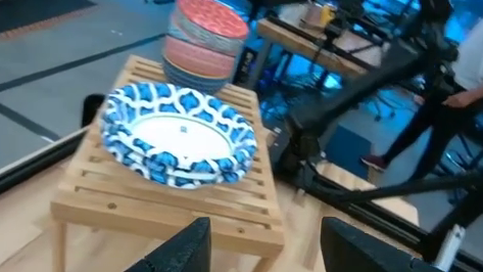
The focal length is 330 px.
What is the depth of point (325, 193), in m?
0.78
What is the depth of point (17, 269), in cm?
44.0
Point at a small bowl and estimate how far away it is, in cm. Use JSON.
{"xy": [198, 59], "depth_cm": 51.1}
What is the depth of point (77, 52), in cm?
293.7
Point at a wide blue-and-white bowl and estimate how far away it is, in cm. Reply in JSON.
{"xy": [178, 136], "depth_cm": 45.1}
